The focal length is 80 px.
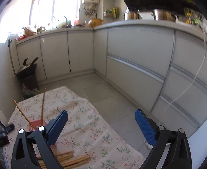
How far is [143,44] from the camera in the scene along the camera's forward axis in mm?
518

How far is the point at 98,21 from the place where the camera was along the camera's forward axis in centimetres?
98.5

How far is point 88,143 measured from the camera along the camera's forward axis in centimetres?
25.9

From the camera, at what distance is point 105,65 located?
108.9cm

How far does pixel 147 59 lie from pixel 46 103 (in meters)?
0.740

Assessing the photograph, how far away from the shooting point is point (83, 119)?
35.9 centimetres

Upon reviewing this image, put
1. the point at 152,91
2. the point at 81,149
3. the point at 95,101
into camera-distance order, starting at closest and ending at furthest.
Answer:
the point at 81,149 → the point at 152,91 → the point at 95,101

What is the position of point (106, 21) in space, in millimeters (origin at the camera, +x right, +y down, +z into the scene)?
(58, -1222, 1301)

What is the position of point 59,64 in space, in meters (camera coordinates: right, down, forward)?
(-0.649, -0.294, 1.100)

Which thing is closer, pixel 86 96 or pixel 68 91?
pixel 68 91

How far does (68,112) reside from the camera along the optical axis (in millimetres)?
390

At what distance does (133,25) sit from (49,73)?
122.9 centimetres

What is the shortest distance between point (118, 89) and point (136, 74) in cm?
39.3

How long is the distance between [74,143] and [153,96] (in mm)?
602

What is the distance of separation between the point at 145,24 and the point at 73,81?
1.154 m

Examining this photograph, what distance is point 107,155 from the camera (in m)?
0.219

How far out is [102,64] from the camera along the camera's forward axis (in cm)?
114.6

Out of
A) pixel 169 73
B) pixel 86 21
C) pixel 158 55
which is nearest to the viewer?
pixel 169 73

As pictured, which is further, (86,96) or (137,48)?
(86,96)

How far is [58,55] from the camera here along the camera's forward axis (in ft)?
3.351

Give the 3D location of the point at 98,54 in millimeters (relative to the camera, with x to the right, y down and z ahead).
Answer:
(-72, -447, 1172)

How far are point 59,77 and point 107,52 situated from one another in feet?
2.720

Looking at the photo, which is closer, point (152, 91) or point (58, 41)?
point (152, 91)
